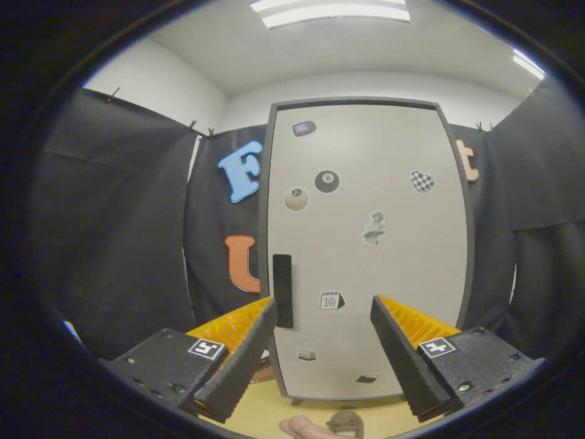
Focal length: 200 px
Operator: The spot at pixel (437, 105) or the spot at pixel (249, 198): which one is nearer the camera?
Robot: The spot at pixel (437, 105).
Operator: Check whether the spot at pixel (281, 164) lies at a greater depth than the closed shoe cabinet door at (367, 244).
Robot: Yes.
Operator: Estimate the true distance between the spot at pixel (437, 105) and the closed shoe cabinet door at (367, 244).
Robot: 0.380m.
